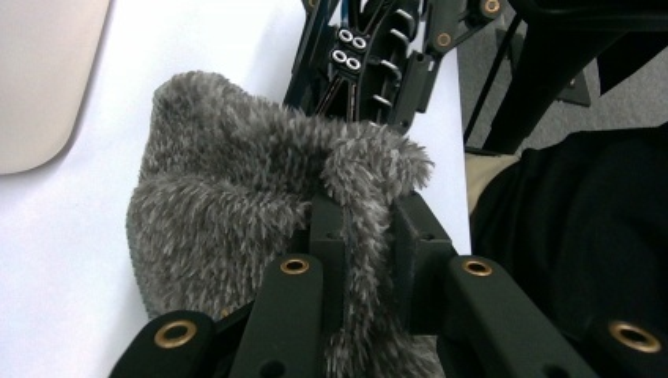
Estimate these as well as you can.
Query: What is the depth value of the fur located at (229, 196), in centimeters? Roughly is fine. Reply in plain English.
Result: The fur located at (229, 196) has a depth from the camera of 11 centimetres.
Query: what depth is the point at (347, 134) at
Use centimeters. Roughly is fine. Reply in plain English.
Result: From the viewpoint of this photo, the point at (347, 134) is 10 centimetres away.
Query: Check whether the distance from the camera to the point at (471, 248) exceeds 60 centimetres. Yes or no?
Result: No.
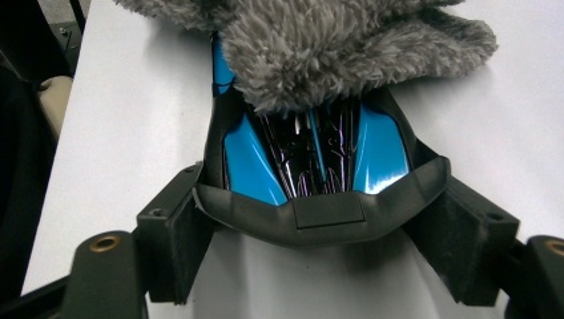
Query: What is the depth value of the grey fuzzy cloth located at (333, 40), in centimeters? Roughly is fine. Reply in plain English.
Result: The grey fuzzy cloth located at (333, 40) has a depth from the camera of 9 centimetres.
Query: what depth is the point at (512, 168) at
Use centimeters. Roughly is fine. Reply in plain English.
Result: From the viewpoint of this photo, the point at (512, 168) is 11 centimetres away.
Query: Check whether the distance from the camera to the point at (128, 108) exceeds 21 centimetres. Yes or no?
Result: No.
